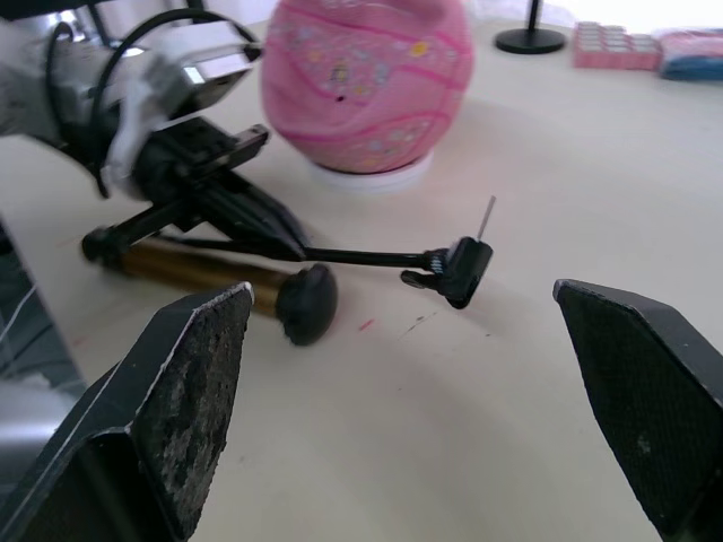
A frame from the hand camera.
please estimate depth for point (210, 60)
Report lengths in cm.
21.4
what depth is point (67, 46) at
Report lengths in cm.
25.4
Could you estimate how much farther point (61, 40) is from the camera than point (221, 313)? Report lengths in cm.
17.1
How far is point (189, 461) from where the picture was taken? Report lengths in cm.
6.7
